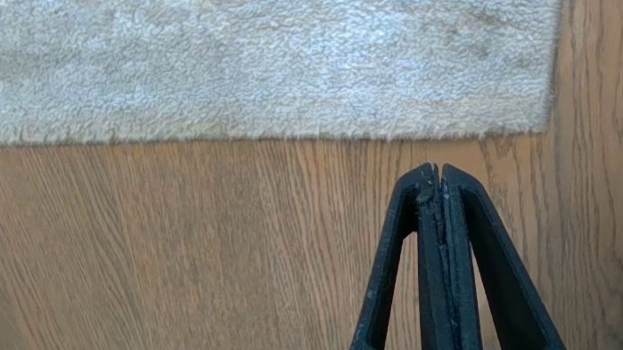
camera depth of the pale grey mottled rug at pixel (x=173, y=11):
447 millimetres
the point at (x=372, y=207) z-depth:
484 millimetres
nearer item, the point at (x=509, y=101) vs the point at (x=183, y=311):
the point at (x=509, y=101)
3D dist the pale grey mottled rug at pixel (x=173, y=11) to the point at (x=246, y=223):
178 millimetres
